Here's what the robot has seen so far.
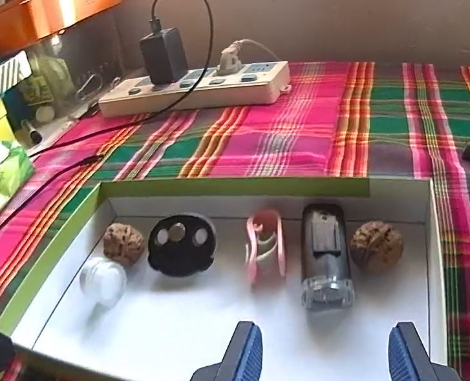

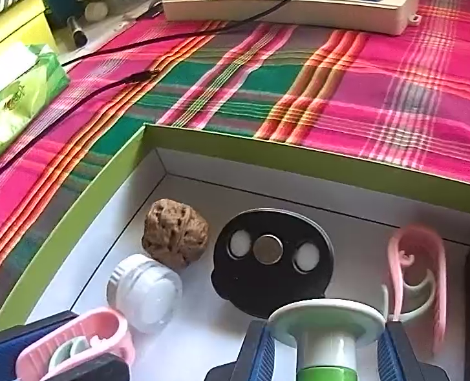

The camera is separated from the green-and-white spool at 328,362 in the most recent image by 95 millimetres.
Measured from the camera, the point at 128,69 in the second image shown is 342 millimetres away.
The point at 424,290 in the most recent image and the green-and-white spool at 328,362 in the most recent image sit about 52 millimetres from each other.
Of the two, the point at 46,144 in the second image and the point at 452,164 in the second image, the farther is the point at 46,144 in the second image.
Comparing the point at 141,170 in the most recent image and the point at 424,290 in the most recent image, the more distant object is the point at 141,170 in the most recent image.
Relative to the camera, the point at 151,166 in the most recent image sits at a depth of 209 millimetres.
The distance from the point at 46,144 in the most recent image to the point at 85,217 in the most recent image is 148 millimetres.
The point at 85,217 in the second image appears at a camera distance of 176 millimetres.
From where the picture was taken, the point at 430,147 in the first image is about 303 millimetres away.
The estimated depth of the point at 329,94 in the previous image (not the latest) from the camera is 431 millimetres.
